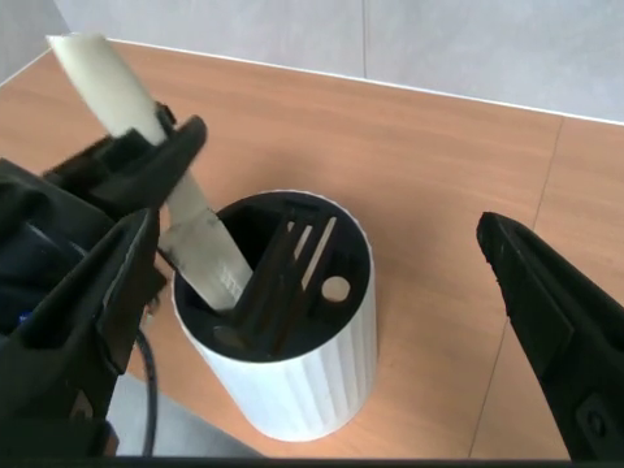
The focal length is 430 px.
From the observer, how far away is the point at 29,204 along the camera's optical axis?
185 millimetres

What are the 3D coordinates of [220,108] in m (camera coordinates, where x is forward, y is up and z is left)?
(0.783, 0.234, 0.171)

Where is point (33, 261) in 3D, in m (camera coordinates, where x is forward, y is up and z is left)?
(0.189, -0.013, 0.129)

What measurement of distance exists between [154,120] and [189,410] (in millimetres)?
340

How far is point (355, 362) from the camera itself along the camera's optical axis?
34.0 cm

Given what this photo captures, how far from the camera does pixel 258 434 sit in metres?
0.43

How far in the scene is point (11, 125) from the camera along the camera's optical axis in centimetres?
83.4

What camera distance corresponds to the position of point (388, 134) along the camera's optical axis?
68.6 centimetres

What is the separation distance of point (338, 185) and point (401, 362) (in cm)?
28.0

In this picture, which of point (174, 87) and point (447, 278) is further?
point (174, 87)

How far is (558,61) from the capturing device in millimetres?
586

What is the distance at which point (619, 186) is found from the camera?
1.870 ft

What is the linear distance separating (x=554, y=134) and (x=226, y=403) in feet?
1.89

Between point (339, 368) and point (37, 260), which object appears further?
point (339, 368)

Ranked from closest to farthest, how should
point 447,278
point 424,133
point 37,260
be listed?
point 37,260
point 447,278
point 424,133

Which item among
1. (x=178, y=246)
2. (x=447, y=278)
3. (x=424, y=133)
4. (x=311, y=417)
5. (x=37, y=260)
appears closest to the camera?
(x=37, y=260)

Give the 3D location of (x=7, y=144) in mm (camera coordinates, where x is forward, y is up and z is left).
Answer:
(799, 175, 598)

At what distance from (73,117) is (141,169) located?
762mm

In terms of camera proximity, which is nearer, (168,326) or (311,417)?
(311,417)

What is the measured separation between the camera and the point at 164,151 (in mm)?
236

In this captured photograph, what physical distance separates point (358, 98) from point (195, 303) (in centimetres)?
53.9

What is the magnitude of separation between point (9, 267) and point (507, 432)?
43.1 centimetres

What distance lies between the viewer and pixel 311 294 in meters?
0.30
